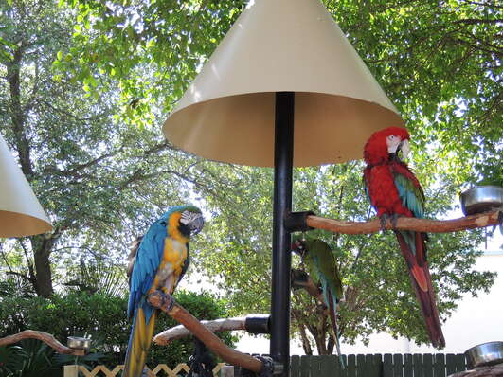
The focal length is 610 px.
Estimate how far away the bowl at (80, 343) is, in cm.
430.0
